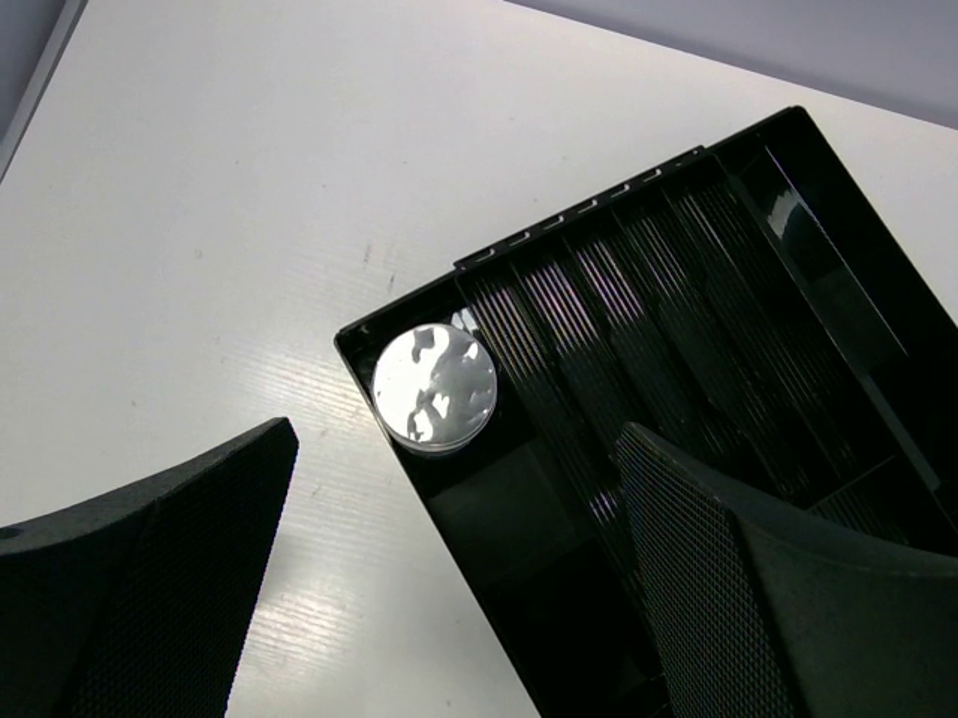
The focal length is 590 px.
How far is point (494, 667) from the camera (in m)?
0.385
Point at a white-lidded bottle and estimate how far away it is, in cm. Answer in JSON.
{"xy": [434, 386], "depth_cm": 26.6}
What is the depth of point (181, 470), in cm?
10.8
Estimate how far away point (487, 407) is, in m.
0.267
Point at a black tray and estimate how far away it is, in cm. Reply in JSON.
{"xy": [704, 299], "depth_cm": 43.7}
